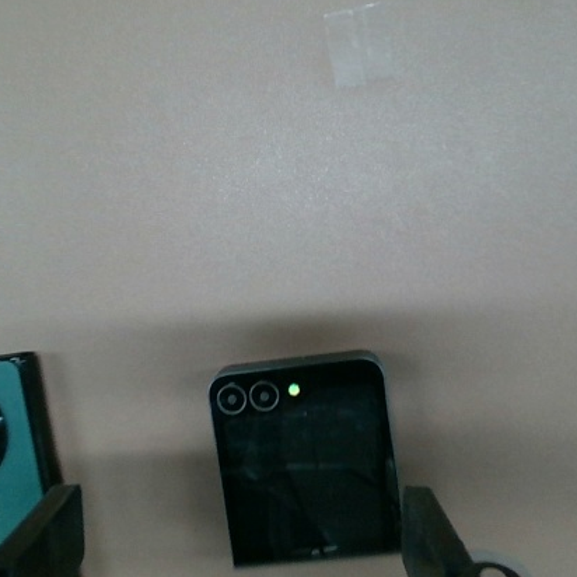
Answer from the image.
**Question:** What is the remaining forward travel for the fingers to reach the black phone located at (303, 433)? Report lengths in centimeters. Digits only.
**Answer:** 5.2

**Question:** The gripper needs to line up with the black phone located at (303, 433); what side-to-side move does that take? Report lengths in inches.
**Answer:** right by 0.8

